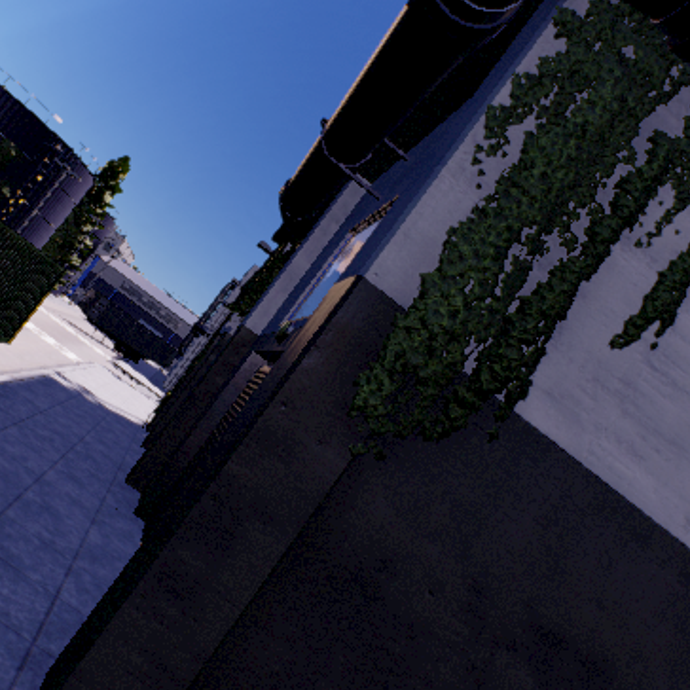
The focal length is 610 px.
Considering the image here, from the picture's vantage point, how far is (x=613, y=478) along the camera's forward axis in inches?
273

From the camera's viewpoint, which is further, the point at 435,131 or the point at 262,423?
the point at 435,131

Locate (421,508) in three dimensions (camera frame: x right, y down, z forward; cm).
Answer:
(73, 166, 634)

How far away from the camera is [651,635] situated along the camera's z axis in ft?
23.0

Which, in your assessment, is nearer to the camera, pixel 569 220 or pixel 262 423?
pixel 262 423

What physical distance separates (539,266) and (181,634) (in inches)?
198

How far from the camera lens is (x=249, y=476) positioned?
536 cm

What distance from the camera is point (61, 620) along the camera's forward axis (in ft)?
22.1

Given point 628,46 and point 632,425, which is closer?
point 628,46

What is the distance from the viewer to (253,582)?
5356mm

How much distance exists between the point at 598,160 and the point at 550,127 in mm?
560

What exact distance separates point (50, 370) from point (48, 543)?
47.1ft

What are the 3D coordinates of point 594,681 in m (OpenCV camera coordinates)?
(2.53, 3.51, 6.83)

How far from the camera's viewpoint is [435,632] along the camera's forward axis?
20.9 ft

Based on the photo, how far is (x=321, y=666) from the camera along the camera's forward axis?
603 cm

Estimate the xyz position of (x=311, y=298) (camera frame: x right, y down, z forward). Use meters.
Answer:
(-0.75, -0.95, 12.43)

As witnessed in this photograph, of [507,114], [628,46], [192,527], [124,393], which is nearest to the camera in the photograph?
[192,527]

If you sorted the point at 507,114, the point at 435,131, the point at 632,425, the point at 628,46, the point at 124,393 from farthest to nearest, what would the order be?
the point at 124,393, the point at 435,131, the point at 632,425, the point at 628,46, the point at 507,114

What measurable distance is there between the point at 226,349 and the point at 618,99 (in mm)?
10802

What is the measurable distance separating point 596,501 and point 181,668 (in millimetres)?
4523

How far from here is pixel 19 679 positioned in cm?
532

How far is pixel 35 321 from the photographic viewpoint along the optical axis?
3414 cm

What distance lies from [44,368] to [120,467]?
8783 millimetres
